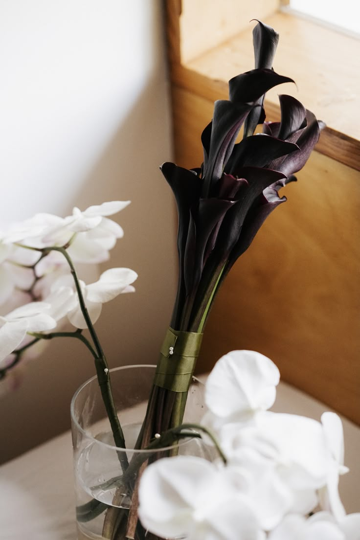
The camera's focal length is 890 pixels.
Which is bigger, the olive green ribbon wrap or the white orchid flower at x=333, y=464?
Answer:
the white orchid flower
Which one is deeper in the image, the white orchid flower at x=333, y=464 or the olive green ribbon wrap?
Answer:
the olive green ribbon wrap
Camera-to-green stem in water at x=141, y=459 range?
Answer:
80.2cm
